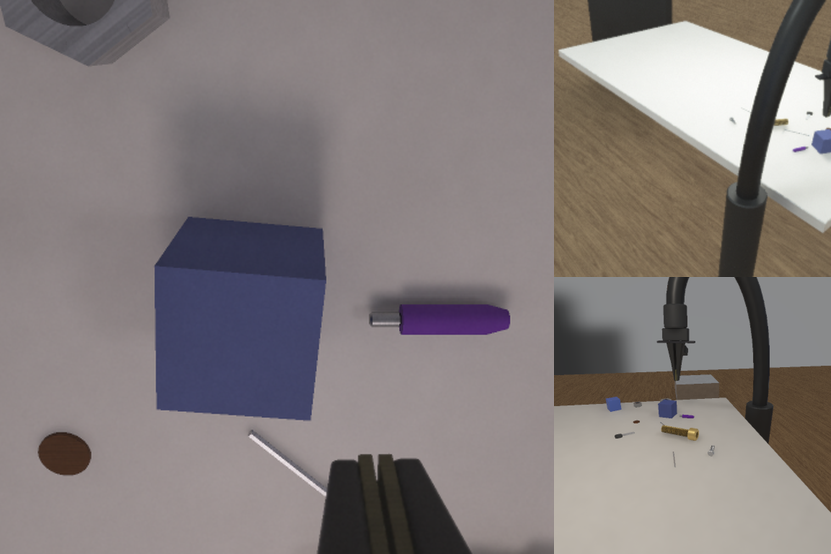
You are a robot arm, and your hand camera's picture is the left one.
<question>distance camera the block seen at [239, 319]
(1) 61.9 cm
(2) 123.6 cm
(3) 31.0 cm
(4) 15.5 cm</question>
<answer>(4)</answer>
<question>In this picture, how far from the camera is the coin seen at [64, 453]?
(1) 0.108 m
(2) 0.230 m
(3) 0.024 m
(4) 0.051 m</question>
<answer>(2)</answer>
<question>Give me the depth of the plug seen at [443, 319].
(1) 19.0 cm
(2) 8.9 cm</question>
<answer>(1)</answer>
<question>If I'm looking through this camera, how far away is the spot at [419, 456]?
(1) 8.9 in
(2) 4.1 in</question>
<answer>(1)</answer>
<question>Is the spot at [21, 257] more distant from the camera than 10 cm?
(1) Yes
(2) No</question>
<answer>(1)</answer>
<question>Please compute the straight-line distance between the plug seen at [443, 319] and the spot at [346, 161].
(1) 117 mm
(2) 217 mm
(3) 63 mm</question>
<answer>(3)</answer>
